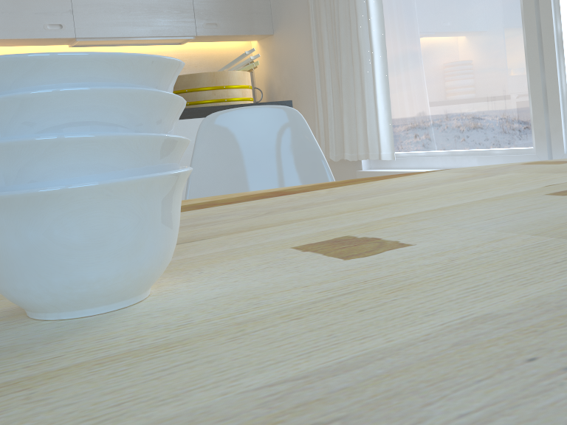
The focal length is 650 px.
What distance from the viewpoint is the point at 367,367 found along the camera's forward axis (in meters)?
0.27

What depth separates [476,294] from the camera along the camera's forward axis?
359mm

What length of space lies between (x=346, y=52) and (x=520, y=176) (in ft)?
9.76

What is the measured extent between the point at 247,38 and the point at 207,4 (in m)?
0.45

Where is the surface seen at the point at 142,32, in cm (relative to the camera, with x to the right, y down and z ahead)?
(-93, -119, 427)

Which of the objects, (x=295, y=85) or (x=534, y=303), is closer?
(x=534, y=303)

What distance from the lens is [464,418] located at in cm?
22

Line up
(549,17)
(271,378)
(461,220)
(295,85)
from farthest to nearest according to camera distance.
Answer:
(295,85) → (549,17) → (461,220) → (271,378)

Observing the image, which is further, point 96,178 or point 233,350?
point 96,178

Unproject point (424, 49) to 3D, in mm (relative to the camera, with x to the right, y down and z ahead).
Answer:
(767, -882, 3460)

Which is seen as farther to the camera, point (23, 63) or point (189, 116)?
point (189, 116)

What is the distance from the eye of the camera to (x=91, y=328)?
38 centimetres

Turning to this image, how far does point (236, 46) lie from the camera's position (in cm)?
501

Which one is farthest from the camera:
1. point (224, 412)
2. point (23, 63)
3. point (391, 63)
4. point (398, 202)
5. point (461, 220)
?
point (391, 63)

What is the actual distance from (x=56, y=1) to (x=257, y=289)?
13.4 ft

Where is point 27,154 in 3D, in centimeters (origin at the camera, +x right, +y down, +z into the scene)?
(-14, -3, 37)

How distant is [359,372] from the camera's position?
0.27 meters

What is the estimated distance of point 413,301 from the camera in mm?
359

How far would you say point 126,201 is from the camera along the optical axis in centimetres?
39

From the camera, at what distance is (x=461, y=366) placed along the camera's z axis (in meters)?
0.26

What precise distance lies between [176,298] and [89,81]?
15cm

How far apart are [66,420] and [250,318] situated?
0.41 feet

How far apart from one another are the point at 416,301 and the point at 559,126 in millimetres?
2670
